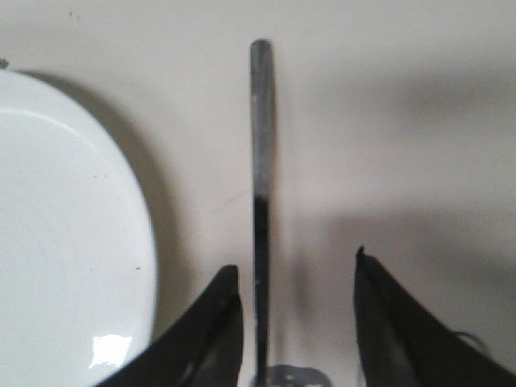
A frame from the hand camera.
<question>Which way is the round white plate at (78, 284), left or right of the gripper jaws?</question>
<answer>Hmm, left.</answer>
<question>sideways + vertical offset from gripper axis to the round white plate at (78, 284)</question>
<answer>Go 9.1 centimetres to the left and 3.9 centimetres down.</answer>
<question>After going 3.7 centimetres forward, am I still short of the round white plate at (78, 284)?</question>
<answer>yes</answer>
